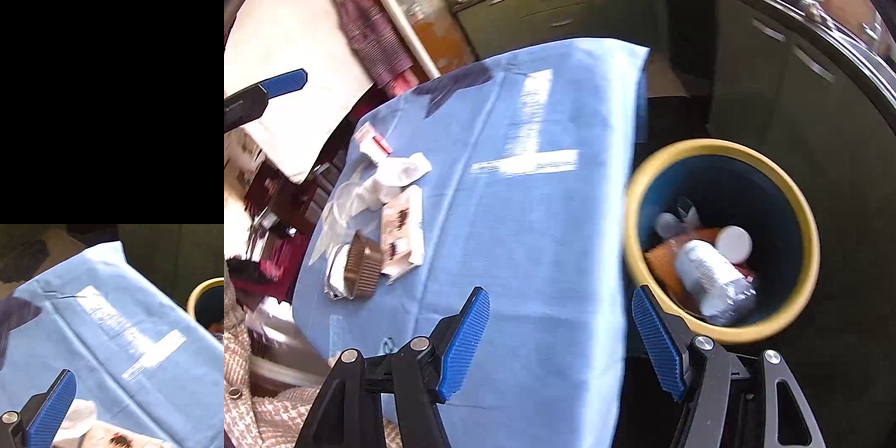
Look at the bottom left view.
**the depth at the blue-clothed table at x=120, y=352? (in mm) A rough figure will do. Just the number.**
351

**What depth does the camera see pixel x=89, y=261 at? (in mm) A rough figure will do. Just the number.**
444

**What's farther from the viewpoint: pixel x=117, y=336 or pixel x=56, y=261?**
pixel x=56, y=261

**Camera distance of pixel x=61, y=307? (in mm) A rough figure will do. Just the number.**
408

